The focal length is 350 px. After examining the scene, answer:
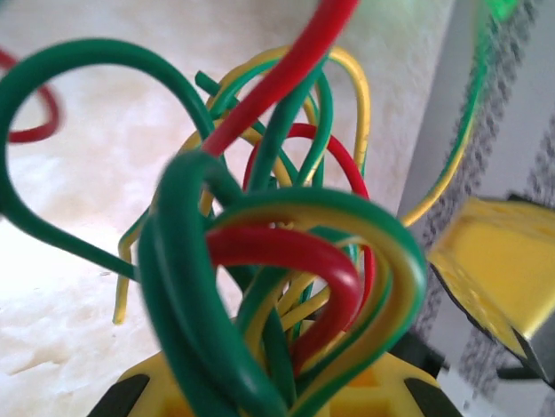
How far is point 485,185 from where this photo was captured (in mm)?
614

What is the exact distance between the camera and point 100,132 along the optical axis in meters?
0.171

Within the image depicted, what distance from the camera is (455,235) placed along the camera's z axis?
12.1 cm

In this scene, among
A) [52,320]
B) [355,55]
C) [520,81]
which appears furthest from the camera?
[520,81]

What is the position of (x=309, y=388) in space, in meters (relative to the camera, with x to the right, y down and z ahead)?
(0.006, 0.031, 0.061)

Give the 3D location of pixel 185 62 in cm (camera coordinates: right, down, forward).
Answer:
(-5.2, -8.3, 19.7)

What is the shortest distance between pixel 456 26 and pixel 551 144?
0.833ft

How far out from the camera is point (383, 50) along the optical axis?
1.296 feet

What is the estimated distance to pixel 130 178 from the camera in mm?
191

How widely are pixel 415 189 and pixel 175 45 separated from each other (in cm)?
59.2

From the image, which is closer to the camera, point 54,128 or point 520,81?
point 54,128

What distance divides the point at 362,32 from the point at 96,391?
1.229ft

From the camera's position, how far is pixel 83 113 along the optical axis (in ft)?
0.531

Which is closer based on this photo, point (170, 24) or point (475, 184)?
point (170, 24)

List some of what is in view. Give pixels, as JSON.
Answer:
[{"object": "cables", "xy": [287, 252]}]

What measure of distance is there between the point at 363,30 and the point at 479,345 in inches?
23.80

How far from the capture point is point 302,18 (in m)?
0.267

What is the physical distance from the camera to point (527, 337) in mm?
113
